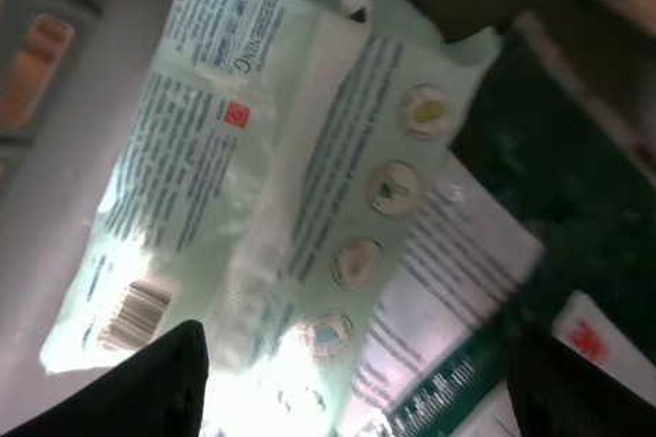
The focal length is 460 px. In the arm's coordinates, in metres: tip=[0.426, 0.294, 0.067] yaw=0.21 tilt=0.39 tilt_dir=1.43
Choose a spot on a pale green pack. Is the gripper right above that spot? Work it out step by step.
Pale green pack: pixel (304, 104)
Spot straight below the gripper: (343, 326)
Error right in the image ≈ -0.009 m
Error up in the image ≈ 0.051 m
Image right, in the arm's axes = (cos(yaw), sin(yaw)) = (cos(0.21), sin(0.21)) = (0.978, 0.208)
Image up, in the arm's axes = (-sin(yaw), cos(yaw)) = (-0.208, 0.978)
Move = error right × image right + error up × image up = -0.009 × (0.978, 0.208) + 0.051 × (-0.208, 0.978) = (-0.019, 0.048) m
Goal = tip + move = (0.426, 0.294) + (-0.019, 0.048) = (0.407, 0.342) m
Distance to move = √((-0.019)² + 0.048²) = 0.052 m
Lined up (within 0.02 m)? 0.052 ≥ 0.02, so no
